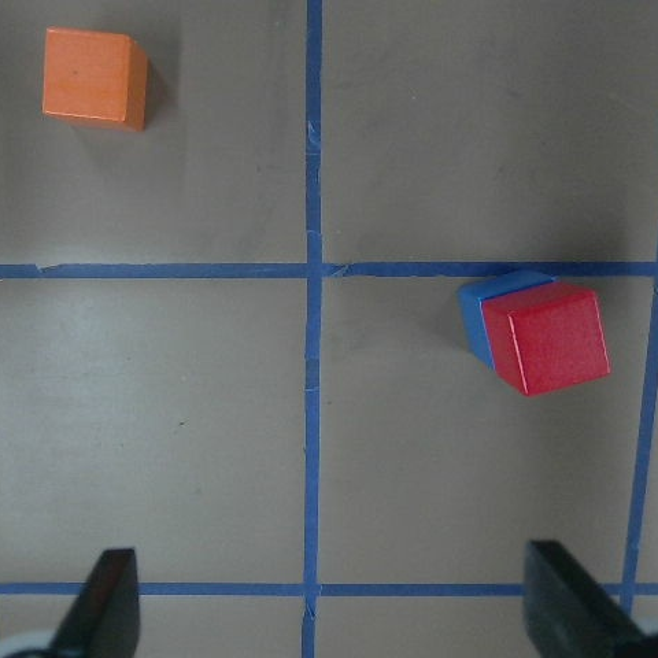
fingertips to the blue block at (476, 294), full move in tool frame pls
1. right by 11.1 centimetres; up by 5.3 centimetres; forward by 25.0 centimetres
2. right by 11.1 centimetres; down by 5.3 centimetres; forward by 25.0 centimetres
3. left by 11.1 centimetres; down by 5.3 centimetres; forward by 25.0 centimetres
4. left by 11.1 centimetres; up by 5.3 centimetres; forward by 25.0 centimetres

1

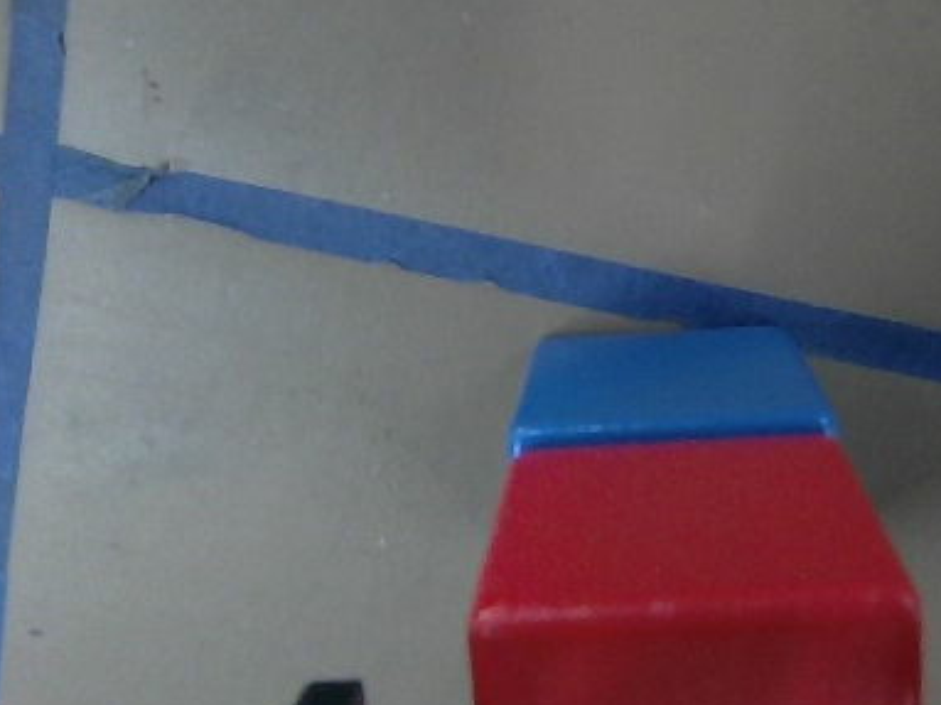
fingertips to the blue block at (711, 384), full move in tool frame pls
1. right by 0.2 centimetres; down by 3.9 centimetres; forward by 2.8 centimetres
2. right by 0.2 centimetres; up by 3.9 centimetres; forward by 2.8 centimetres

2

